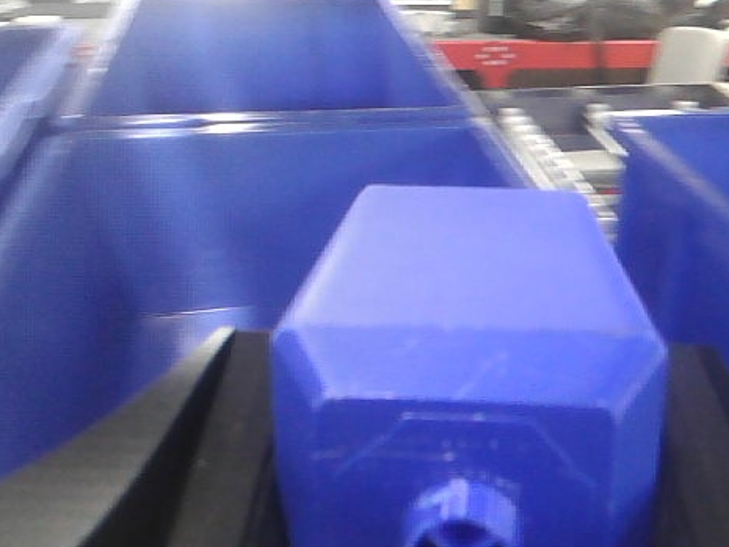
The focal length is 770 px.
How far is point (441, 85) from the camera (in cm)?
72.9
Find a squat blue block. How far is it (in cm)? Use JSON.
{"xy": [475, 273], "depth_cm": 9.9}
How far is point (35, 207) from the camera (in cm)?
49.5
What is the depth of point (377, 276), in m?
0.10
